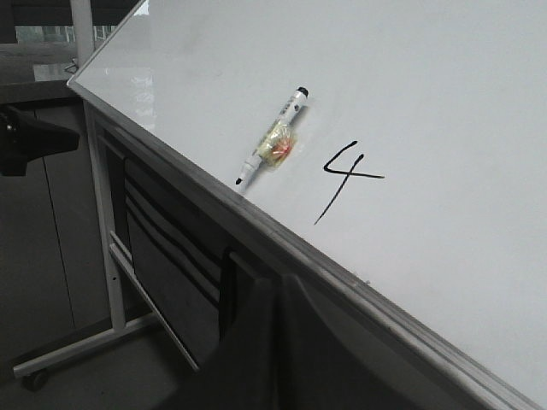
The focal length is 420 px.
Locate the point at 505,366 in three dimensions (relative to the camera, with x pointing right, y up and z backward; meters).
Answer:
(0.144, -0.107, -0.265)

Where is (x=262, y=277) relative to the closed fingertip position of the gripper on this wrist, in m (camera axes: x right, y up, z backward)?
(-0.018, -0.067, -0.392)

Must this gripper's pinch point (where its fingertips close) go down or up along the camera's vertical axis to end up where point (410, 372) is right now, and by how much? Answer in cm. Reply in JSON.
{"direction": "down", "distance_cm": 9.6}

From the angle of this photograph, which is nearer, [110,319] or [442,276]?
[442,276]

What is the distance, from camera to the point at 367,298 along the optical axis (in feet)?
1.069

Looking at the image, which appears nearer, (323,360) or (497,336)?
(323,360)

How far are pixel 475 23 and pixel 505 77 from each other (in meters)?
0.078

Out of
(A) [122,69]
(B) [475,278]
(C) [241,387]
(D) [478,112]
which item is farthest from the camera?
(A) [122,69]

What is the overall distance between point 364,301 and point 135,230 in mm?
667

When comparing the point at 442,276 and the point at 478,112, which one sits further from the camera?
the point at 478,112

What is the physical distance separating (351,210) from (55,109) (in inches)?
32.23

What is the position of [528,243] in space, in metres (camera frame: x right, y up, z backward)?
(0.175, -0.033, -0.293)

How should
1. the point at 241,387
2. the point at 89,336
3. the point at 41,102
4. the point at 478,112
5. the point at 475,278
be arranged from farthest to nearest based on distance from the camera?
the point at 89,336, the point at 41,102, the point at 478,112, the point at 475,278, the point at 241,387

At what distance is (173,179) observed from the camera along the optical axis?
0.589 meters

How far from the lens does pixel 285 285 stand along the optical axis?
0.107 metres

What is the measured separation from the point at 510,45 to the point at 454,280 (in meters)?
0.222

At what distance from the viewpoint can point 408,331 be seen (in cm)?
29.8

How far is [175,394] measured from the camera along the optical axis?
65 millimetres

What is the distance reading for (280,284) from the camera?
0.111m

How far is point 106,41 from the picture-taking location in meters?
0.887

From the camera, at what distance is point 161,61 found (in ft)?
2.370

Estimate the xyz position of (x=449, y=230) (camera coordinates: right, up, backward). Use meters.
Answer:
(0.134, -0.026, -0.325)

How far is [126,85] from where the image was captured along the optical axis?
74.6 cm

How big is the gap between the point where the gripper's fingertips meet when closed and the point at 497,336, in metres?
0.222

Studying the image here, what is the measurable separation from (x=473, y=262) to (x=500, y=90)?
0.156 meters

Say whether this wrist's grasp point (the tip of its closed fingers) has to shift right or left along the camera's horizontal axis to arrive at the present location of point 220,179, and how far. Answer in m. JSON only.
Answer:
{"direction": "left", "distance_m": 0.068}

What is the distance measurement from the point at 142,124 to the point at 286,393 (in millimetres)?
626
